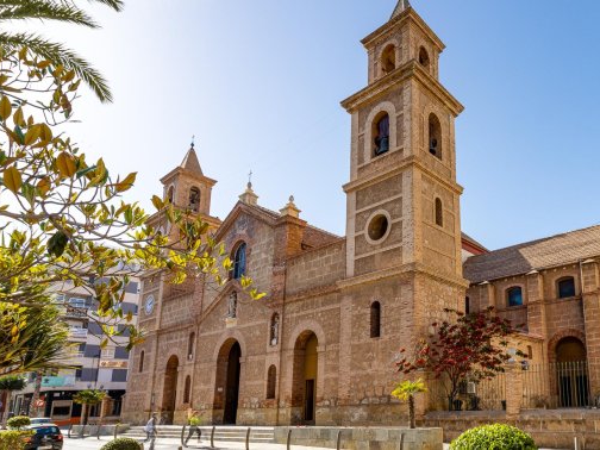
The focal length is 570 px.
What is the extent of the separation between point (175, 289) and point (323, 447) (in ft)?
59.5

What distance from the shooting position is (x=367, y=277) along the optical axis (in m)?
20.4

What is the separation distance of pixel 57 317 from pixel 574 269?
23.8 metres

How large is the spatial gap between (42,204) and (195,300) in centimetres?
2633

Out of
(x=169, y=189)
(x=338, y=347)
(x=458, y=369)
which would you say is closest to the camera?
(x=458, y=369)

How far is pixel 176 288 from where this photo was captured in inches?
1332

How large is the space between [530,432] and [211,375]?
16.5 meters

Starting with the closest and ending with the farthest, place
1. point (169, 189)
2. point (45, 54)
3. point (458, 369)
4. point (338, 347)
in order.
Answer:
point (45, 54), point (458, 369), point (338, 347), point (169, 189)

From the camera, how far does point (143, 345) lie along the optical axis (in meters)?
34.3

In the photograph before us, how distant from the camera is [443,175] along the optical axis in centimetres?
2195

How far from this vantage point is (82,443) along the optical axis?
1056 inches

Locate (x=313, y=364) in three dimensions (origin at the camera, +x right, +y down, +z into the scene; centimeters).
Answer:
(56, 568, 2335)

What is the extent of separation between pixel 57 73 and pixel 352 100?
18698mm

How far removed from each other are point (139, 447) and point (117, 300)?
872 centimetres

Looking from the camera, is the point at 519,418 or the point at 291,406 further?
the point at 291,406

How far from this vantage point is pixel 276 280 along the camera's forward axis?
991 inches

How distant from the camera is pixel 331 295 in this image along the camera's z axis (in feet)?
73.1

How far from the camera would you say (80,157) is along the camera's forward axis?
492 cm

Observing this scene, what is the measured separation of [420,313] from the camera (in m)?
18.8

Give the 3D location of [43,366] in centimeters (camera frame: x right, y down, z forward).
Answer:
(-441, 243, 1014)

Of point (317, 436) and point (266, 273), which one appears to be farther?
point (266, 273)

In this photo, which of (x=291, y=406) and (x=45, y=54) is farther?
(x=291, y=406)

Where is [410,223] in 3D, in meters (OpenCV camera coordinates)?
(3.81, -0.06, 19.72)
